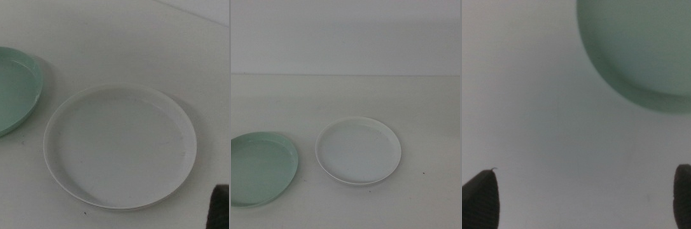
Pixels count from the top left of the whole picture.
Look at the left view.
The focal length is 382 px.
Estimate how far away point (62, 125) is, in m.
0.518
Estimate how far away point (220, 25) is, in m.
0.641
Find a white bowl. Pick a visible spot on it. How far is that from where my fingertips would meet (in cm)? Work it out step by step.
Where the fingertips would meet: at (89, 218), depth ≈ 11.9 cm
White bowl: at (120, 144), depth ≈ 49.2 cm
Forward = object depth - fingertip depth = 49.2 - 11.9 = 37.3 cm
Right of the fingertips ≈ 6.4 cm
Down from the fingertips ≈ 0.6 cm
Straight-line distance = √(forward² + right² + down²) = √(37.3² + 6.4² + 0.6²) = 37.8 cm
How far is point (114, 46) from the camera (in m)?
0.632
